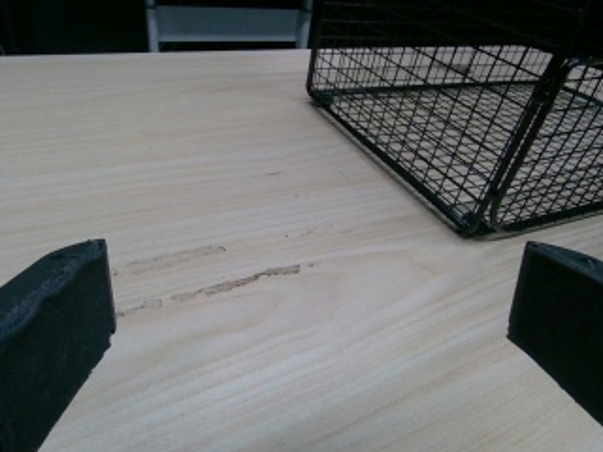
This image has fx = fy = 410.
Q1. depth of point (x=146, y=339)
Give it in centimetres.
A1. 16.0 cm

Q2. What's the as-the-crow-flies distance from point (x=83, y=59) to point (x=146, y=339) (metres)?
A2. 0.360 m

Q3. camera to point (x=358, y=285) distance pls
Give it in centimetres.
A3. 20.1 cm

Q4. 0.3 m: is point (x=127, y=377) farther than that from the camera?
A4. no

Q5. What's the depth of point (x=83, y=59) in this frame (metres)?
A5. 0.401 m

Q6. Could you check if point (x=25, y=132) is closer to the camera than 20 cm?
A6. no

